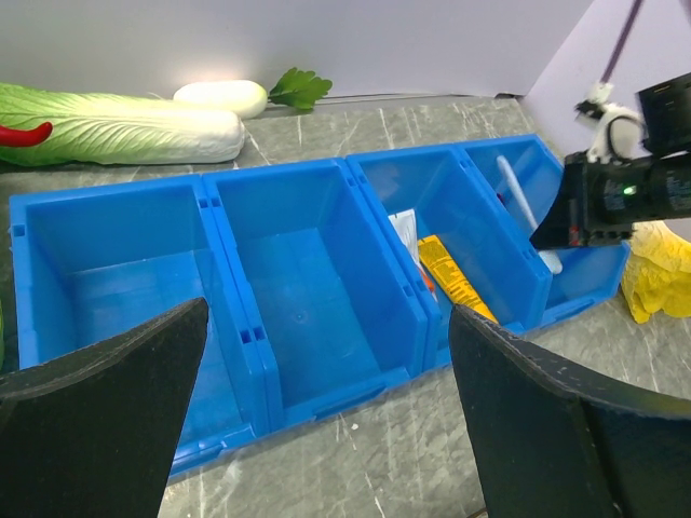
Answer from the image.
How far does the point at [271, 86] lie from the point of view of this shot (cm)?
63.8 centimetres
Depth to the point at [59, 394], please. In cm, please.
7.3 centimetres
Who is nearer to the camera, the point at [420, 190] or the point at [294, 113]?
the point at [420, 190]
